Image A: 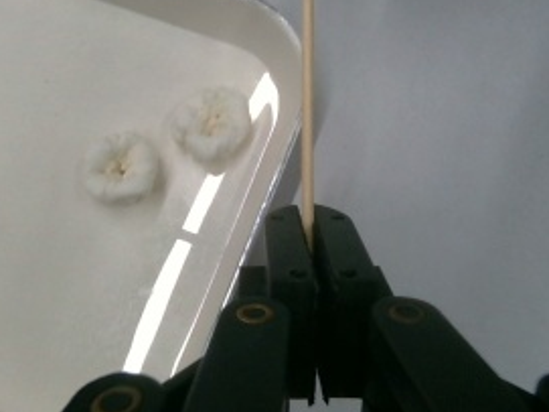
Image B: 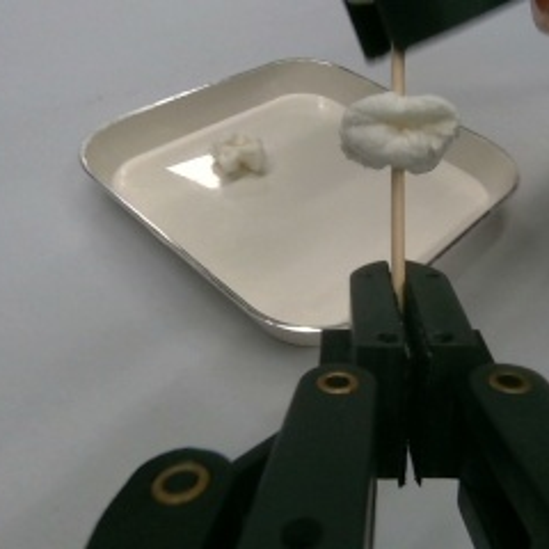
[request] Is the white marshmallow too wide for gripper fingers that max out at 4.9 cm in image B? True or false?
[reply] False.
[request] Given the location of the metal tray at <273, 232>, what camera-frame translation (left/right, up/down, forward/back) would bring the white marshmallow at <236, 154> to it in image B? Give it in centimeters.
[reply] Right by 1.8 cm / down by 3.6 cm / back by 1.5 cm.
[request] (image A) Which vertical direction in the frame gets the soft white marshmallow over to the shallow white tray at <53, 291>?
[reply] Down.
